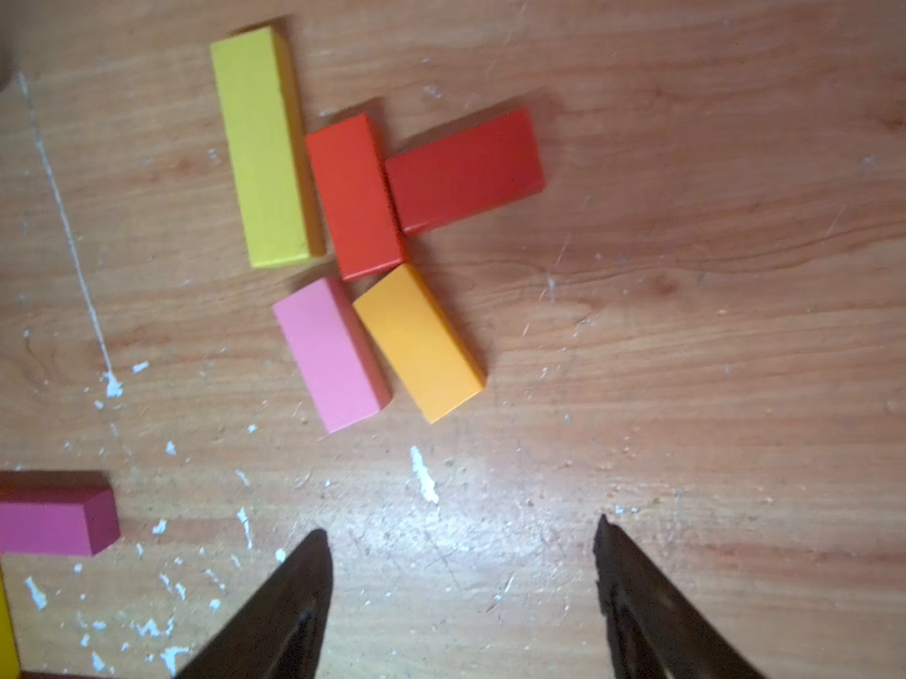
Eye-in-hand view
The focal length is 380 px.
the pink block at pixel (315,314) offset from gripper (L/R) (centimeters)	7.0 left
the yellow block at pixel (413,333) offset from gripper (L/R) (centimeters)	2.4 left
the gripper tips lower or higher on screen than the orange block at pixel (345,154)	lower
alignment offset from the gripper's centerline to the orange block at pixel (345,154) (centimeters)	5.4 left, 7.9 up
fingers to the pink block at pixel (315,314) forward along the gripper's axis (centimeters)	9.7
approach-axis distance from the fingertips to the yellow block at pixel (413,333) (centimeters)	8.9
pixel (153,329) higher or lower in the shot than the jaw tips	higher
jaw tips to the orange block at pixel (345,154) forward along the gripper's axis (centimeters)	11.8
